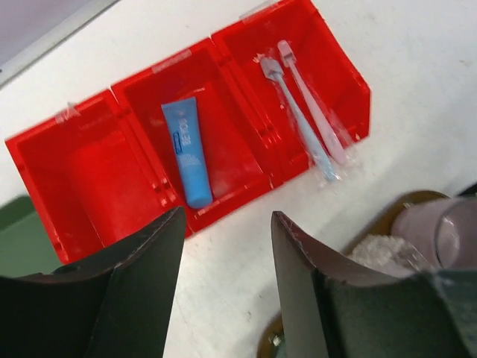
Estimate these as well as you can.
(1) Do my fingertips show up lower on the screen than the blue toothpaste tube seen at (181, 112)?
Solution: yes
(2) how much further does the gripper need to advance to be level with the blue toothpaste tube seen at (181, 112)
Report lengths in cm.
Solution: 21.3
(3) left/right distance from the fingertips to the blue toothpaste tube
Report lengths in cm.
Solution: 6.6 to the left
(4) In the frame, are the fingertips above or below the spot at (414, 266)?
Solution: above
